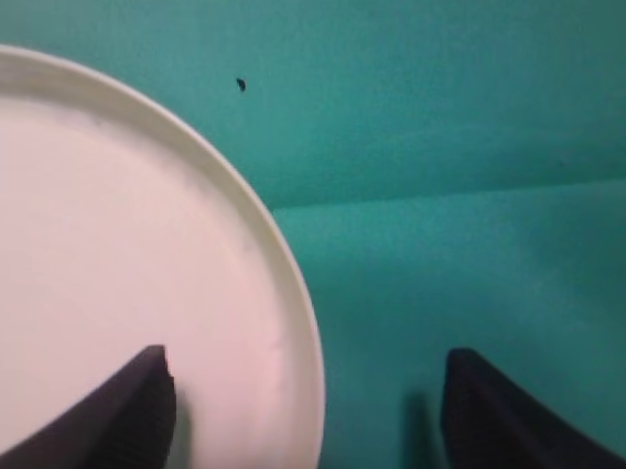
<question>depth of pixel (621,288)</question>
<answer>8 in.</answer>
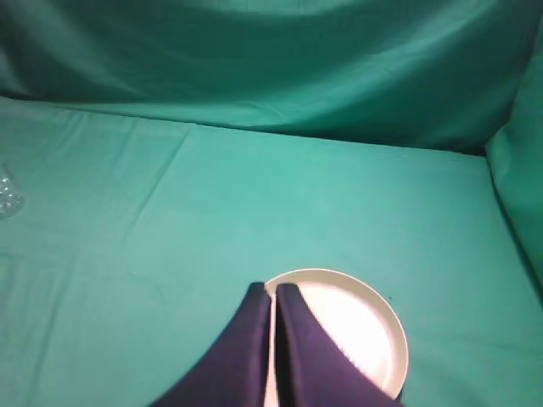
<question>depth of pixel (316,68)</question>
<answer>28 in.</answer>
